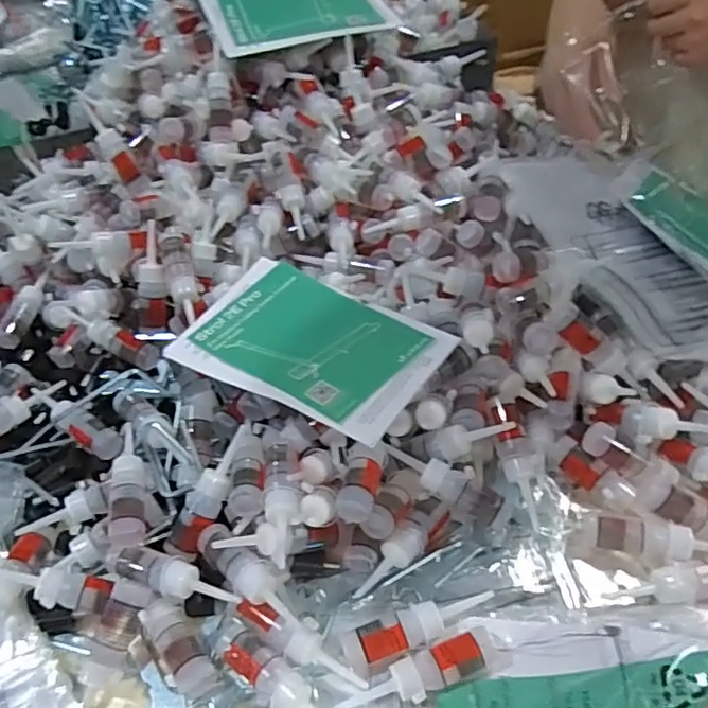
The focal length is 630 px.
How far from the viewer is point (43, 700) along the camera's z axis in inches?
16.18

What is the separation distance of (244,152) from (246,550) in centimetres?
48.8

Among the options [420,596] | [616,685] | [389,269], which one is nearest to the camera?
[616,685]

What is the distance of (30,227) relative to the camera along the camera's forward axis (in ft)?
2.160

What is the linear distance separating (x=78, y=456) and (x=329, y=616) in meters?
0.266

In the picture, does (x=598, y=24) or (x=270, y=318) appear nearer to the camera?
(x=270, y=318)

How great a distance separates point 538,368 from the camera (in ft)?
1.770

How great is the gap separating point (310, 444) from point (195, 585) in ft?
0.446

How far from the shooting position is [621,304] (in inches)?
22.70

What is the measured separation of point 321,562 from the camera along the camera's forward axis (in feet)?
1.549

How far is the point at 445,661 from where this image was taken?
0.399 metres

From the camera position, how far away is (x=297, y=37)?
28.47 inches

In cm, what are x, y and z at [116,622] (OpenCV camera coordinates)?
(-16.5, 18.6, 42.1)

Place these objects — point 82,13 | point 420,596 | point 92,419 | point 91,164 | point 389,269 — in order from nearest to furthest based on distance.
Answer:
point 420,596 < point 92,419 < point 389,269 < point 91,164 < point 82,13

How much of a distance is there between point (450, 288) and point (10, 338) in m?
0.452

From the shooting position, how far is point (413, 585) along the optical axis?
455 millimetres

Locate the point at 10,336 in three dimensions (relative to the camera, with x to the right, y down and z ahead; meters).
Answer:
(-0.358, -0.018, 0.644)

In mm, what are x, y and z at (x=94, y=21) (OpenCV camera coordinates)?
(-427, -544, 1052)

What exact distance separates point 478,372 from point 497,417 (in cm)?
3.9

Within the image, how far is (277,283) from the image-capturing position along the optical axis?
587 millimetres

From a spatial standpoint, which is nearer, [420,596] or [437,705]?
[437,705]

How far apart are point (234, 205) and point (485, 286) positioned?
0.281 metres

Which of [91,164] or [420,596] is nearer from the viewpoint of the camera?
[420,596]
